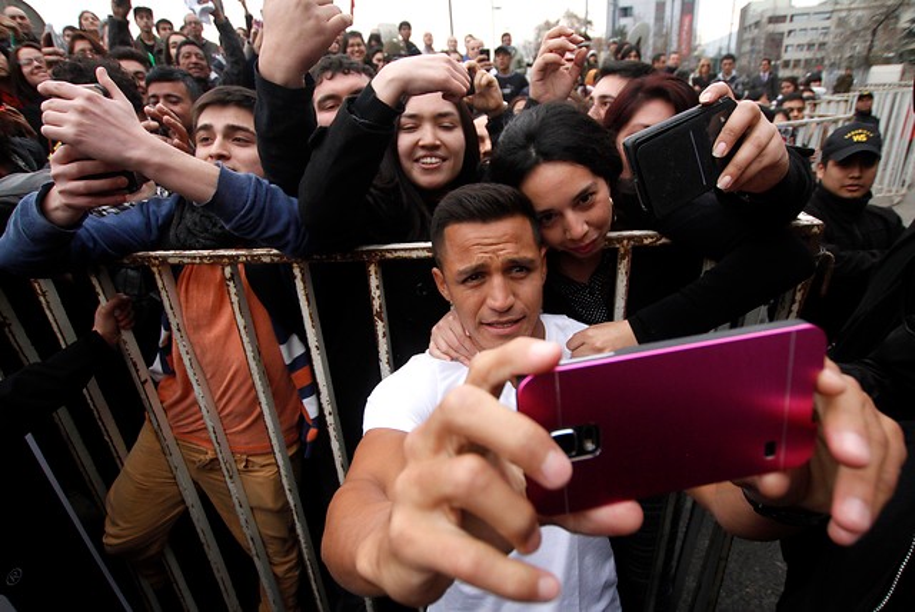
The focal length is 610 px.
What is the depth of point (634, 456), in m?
0.27
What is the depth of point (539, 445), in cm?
23.8
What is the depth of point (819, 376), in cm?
26.2
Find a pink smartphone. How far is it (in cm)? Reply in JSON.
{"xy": [678, 412], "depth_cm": 26.6}
